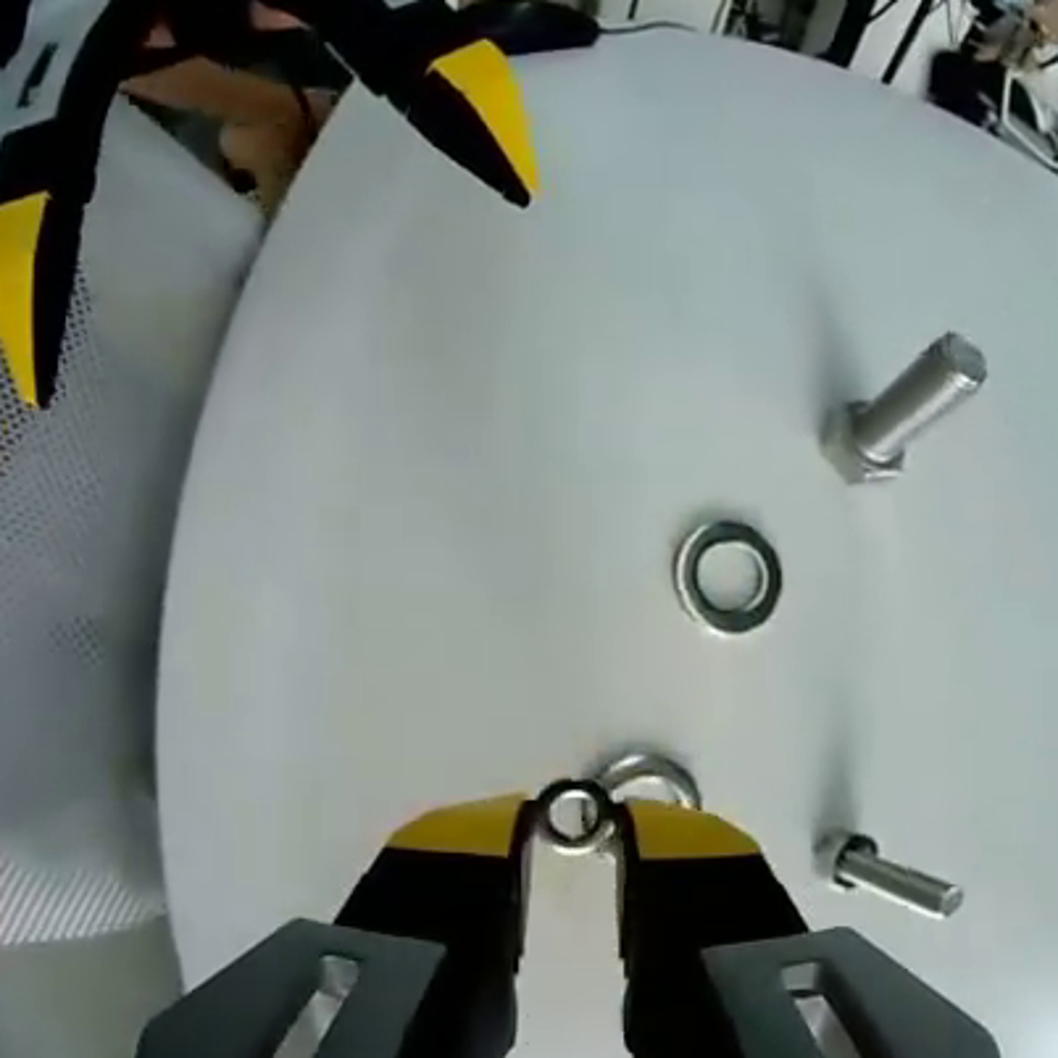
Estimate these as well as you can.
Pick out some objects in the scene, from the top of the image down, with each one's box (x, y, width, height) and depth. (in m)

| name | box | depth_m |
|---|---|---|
| silver metal bolt | [826, 332, 161, 150] | 0.164 |
| silver metal bolt | [829, 834, 134, 85] | 0.132 |

